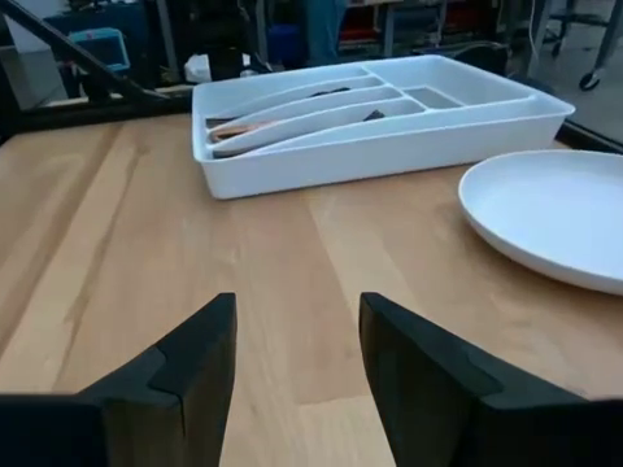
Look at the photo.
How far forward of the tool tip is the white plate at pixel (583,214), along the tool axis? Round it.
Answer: 22 cm
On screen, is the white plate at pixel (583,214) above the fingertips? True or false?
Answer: True
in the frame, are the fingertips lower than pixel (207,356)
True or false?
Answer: False
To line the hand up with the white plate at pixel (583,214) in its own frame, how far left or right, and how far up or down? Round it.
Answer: Right by 25 cm; down by 5 cm
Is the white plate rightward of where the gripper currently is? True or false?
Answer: True
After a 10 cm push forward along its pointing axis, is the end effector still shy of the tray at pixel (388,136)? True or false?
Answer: True
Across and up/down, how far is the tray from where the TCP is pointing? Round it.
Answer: Right by 11 cm; up by 0 cm
